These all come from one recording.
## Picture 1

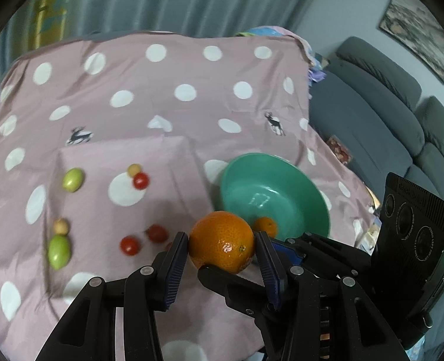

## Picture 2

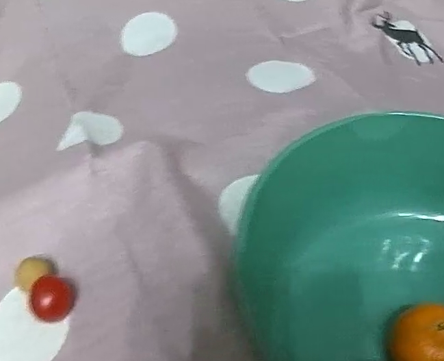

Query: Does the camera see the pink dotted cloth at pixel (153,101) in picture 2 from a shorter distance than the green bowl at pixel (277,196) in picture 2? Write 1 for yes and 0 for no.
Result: 0
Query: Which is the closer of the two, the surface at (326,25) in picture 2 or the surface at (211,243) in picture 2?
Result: surface at (211,243) in picture 2
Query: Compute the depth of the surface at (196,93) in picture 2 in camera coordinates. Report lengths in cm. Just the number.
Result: 42
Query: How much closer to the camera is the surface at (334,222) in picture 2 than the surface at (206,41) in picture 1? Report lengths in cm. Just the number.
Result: 27
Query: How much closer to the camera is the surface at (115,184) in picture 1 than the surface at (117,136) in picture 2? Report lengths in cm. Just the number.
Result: 9
